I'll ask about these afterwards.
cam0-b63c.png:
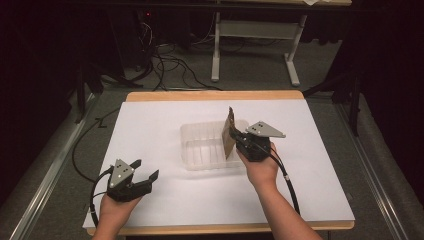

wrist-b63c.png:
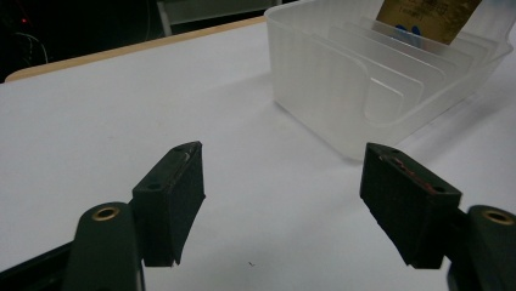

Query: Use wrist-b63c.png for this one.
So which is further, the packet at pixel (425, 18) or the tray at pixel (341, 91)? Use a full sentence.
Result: When the packet at pixel (425, 18) and the tray at pixel (341, 91) are compared by camera distance, the farther is the packet.
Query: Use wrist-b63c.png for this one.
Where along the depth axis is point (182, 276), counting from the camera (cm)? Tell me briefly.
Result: Along the camera's viewing axis, point (182, 276) is 16.4 cm out.
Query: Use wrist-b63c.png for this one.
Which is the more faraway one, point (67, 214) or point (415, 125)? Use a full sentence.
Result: From the camera's viewpoint, the farther of point (67, 214) and point (415, 125) is point (415, 125).
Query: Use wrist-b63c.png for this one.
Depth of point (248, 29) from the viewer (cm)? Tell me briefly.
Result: The depth at point (248, 29) is 43.8 cm.
